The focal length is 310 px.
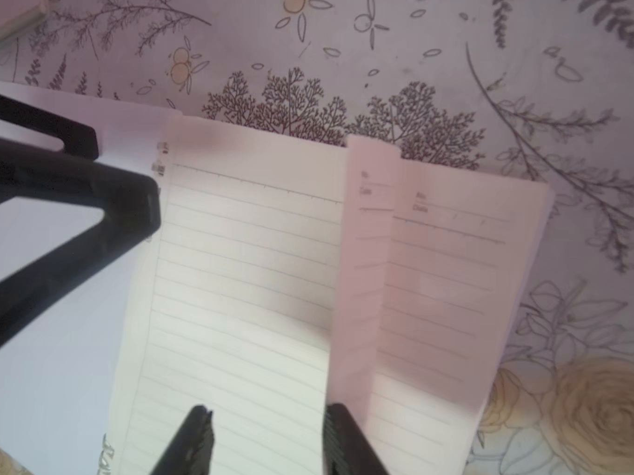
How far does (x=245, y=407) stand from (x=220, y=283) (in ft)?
0.185

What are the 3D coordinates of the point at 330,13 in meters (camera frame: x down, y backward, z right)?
(-0.088, -0.137, 0.004)

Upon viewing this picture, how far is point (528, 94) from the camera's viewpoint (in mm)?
127

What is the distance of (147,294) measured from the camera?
0.494 ft

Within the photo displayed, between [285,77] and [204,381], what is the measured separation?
13.9 centimetres

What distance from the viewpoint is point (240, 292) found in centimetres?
14.3

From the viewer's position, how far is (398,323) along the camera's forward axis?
131 millimetres

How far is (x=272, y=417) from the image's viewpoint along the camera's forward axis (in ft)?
0.461

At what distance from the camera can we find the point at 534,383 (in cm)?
12.6

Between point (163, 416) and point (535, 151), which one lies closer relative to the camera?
point (535, 151)

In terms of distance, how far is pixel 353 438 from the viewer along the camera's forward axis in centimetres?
7.9

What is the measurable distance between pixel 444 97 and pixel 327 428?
0.117 meters

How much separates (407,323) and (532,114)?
83 mm

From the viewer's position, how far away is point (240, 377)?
143 mm

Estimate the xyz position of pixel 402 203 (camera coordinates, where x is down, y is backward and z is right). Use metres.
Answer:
(-0.012, -0.132, 0.033)

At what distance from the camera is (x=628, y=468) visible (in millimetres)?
122

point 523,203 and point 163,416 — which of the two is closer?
point 523,203

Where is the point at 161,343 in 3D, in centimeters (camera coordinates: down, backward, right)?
(5.1, -14.9, -8.0)

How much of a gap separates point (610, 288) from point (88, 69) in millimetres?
249

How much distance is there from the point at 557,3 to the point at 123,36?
188mm

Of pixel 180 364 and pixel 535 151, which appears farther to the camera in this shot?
pixel 180 364
